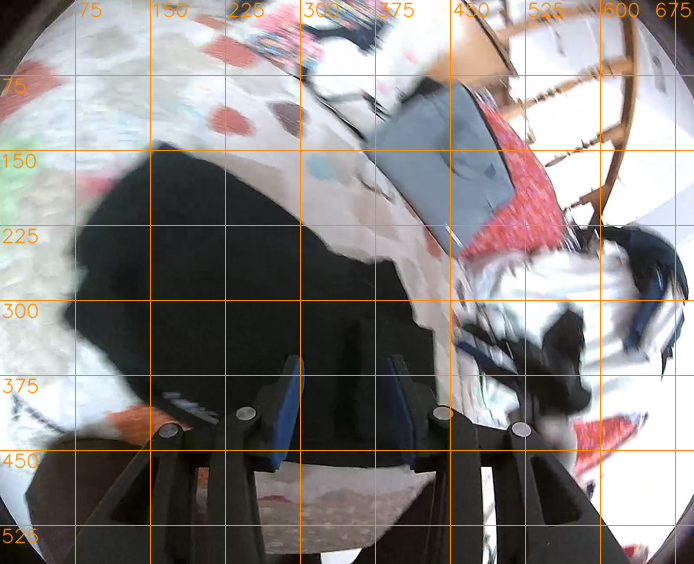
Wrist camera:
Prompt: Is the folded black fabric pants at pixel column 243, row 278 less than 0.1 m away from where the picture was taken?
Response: No.

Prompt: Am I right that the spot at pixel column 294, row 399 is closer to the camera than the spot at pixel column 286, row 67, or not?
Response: Yes.

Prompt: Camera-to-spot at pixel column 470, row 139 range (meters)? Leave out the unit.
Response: 0.469

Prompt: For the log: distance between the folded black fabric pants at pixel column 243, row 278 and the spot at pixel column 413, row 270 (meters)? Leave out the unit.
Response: 0.305

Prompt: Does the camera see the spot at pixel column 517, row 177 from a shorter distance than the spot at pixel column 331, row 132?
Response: No.

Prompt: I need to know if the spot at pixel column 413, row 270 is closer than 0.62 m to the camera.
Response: Yes.

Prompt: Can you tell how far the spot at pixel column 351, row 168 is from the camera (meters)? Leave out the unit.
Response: 0.382

